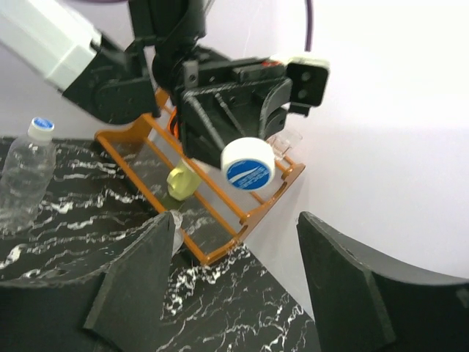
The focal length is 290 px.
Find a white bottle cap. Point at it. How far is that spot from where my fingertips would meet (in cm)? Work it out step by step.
Where the fingertips would meet: at (233, 216), depth: about 14.9 cm
White bottle cap: at (248, 158), depth: about 15.0 cm
Forward = object depth - fingertip depth = 15.0 - 14.9 = 0.1 cm
Right of the fingertips: about 0.7 cm
Down from the fingertips: about -3.0 cm
Distance = sqrt(forward^2 + right^2 + down^2) = sqrt(0.1^2 + 0.7^2 + (-3.0)^2) = 3.1 cm
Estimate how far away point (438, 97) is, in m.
0.573
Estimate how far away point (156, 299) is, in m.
0.115
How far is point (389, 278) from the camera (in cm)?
6.2
